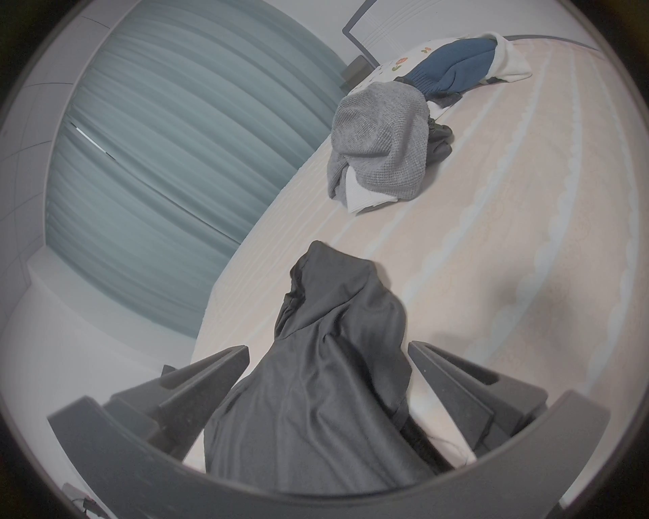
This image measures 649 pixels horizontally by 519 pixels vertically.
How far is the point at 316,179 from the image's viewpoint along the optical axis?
21.53 inches

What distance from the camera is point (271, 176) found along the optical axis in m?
1.216

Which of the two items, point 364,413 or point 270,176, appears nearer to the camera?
point 364,413

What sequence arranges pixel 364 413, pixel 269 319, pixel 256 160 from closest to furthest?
1. pixel 364 413
2. pixel 269 319
3. pixel 256 160

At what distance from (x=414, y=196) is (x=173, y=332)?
273.3 cm

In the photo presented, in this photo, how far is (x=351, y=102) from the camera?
0.198 metres

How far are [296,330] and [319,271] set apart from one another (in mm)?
86

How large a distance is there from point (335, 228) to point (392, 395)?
244 mm

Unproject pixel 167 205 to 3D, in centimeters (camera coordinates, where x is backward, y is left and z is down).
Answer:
(-107.1, 124.8, -42.9)

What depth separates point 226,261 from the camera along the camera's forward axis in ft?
4.780

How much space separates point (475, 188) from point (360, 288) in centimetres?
16.0

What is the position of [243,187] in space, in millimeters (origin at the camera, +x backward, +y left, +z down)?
(-1199, 606, -551)

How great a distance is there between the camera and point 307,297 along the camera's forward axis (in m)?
0.241

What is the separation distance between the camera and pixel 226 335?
0.440m

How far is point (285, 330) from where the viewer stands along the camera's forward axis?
0.231 meters

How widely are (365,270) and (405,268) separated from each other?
4.0cm

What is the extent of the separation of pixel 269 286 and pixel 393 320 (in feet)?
0.973

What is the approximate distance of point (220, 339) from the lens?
1.522 ft

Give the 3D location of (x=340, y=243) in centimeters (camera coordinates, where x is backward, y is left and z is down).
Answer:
(-25.9, -2.5, -2.4)

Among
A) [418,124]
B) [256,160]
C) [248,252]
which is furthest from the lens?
[256,160]

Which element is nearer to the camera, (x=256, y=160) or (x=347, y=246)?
(x=347, y=246)

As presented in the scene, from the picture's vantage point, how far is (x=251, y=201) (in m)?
1.269

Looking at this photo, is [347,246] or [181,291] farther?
[181,291]
